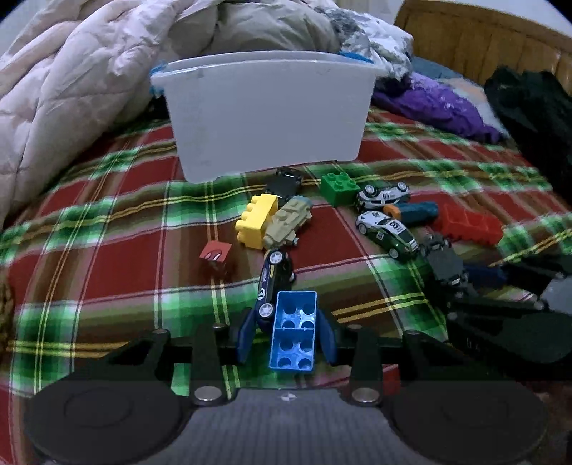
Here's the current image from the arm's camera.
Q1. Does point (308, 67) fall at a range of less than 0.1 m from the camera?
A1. No

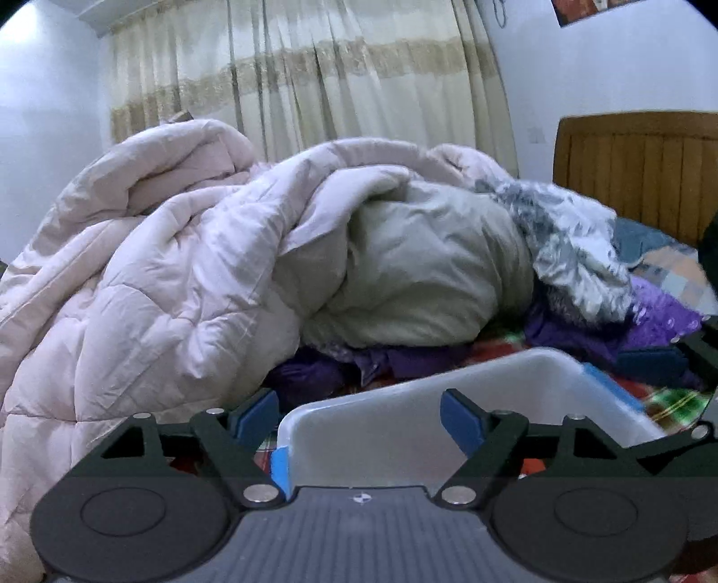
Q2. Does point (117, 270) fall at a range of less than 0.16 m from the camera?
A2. No

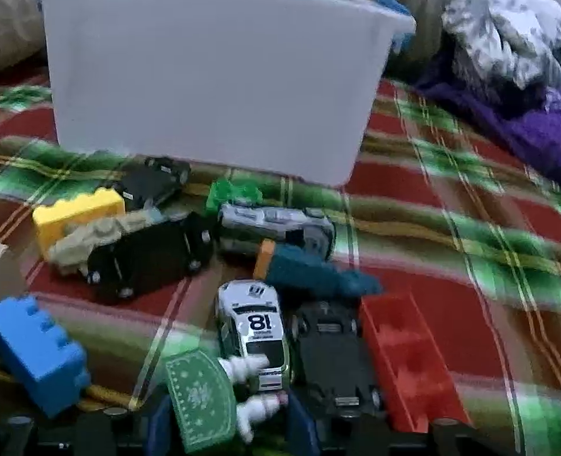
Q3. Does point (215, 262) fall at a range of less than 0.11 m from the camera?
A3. No

